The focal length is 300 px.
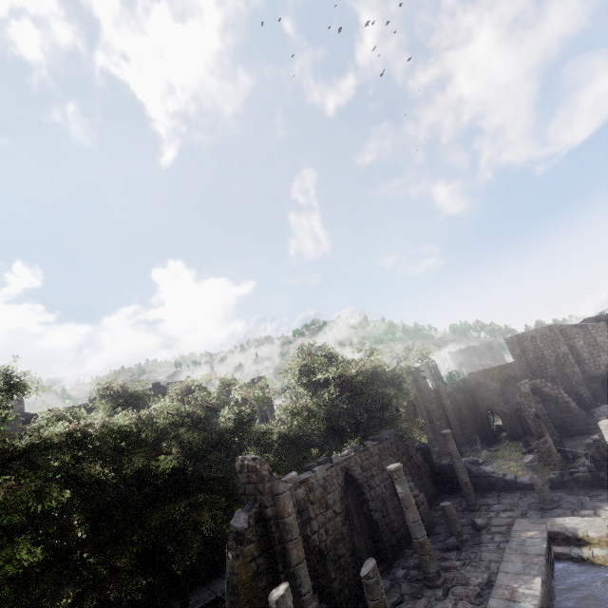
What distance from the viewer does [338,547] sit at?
1162 centimetres

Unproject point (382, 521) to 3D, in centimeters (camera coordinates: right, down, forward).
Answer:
(361, 1001, 1402)

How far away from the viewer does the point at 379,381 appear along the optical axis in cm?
1920

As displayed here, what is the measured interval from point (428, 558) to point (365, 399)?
8018 mm

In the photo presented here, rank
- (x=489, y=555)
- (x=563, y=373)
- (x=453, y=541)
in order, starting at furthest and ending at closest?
1. (x=563, y=373)
2. (x=453, y=541)
3. (x=489, y=555)

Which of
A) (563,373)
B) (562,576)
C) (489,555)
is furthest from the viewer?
(563,373)

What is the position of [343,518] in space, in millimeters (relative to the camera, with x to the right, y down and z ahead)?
(1606, 8726, 12383)

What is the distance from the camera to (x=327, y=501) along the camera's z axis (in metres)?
12.1

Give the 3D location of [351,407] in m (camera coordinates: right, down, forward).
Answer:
(3.01, 6.60, 19.47)

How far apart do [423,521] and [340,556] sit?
5.80 meters

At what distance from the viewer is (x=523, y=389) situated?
112ft

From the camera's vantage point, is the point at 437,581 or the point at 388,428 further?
the point at 388,428

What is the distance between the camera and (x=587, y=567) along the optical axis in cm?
1041

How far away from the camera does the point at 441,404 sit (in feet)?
144

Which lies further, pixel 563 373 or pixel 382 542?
pixel 563 373

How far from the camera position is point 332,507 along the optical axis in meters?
12.2

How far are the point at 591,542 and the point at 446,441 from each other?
22.2 ft

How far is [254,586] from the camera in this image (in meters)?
8.81

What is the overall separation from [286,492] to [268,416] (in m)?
21.7

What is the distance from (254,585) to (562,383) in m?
47.7

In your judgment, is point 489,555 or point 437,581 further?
point 489,555

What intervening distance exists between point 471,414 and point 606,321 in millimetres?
24369

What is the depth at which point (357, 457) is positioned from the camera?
14734 millimetres
